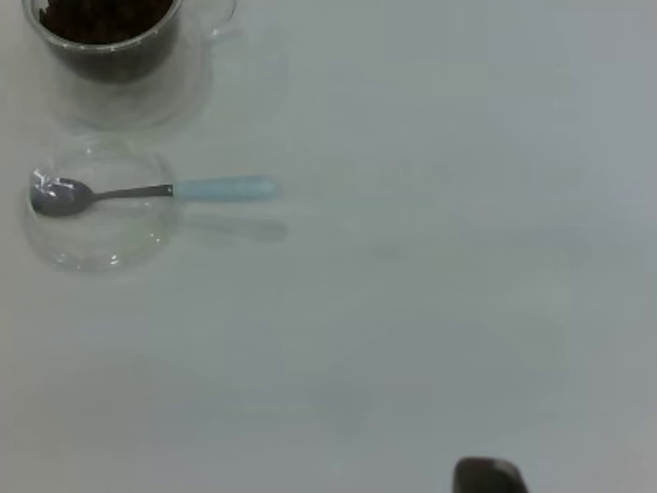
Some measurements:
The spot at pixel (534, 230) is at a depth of 55.4 cm.
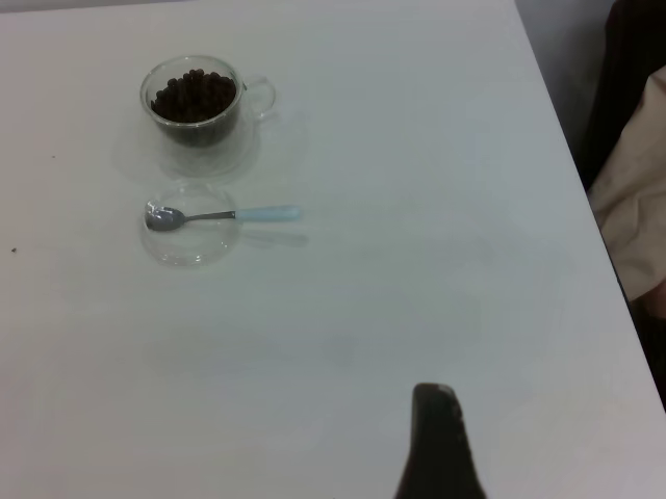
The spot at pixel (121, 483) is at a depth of 45.1 cm.
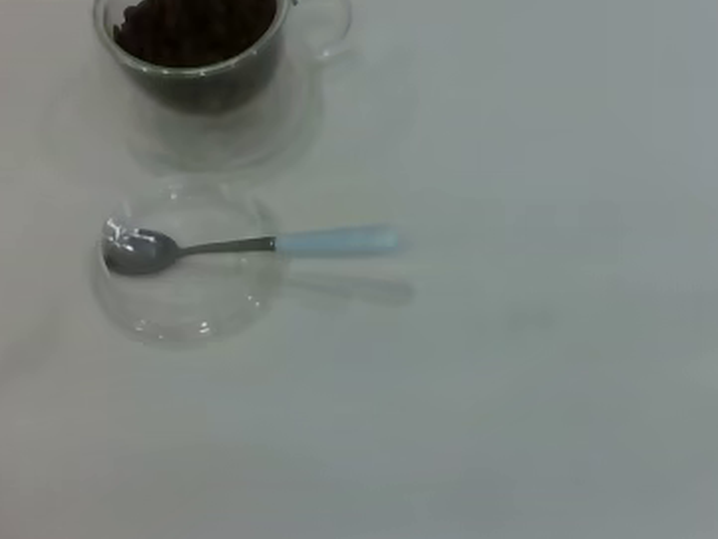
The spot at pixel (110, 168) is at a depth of 60.9 cm.
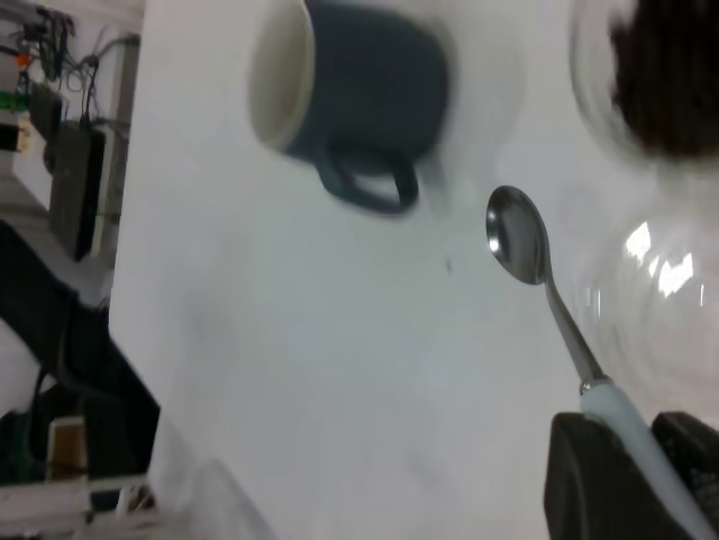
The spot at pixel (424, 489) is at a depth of 38.5 cm.
